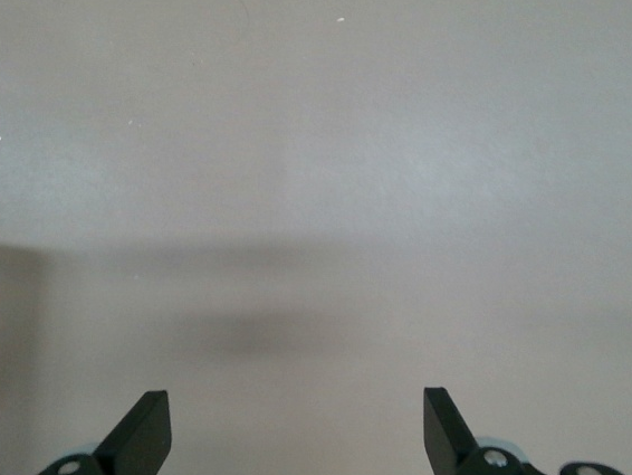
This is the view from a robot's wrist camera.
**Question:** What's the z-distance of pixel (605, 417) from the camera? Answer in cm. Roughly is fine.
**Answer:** It's about 42cm away.

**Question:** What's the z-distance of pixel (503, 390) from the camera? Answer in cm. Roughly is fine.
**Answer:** It's about 42cm away.

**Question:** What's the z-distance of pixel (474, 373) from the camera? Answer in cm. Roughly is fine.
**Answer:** It's about 42cm away.

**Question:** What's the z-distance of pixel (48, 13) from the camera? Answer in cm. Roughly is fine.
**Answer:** It's about 42cm away.

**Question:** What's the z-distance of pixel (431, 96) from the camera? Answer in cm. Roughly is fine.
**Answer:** It's about 40cm away.

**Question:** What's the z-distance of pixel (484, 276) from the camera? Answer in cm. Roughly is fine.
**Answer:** It's about 41cm away.

